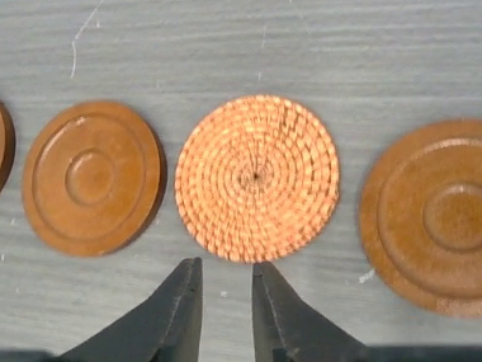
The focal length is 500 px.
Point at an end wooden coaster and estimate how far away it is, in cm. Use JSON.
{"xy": [466, 215], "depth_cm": 27.1}
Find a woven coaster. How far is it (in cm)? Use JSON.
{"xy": [256, 177], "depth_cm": 31.3}
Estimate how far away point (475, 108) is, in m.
0.285
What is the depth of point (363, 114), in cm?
30.4
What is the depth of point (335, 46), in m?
0.316
